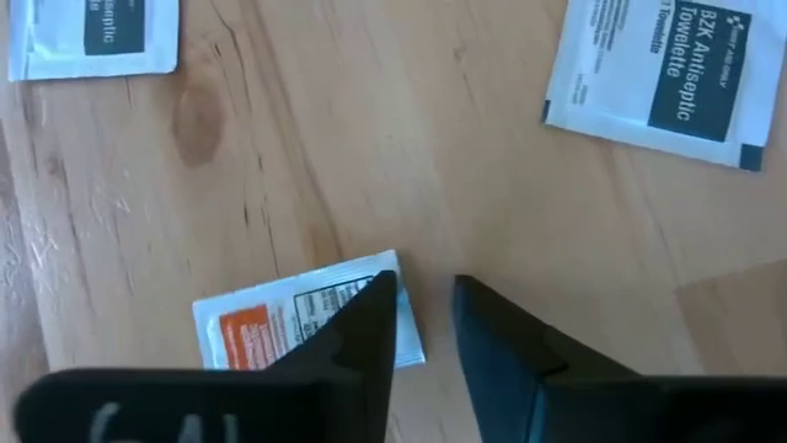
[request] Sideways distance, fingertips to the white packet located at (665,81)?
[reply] It's 6.2 cm to the right.
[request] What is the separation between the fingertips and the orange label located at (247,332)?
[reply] 5.6 cm, roughly.
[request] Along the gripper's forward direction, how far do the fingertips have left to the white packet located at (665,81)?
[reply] Close to 1.6 cm.
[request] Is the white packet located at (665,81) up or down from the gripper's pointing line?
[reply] It's up.
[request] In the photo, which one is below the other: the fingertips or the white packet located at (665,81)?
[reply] In the photo, the fingertips are below the white packet located at (665,81).
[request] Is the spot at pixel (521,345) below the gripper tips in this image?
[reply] Yes.
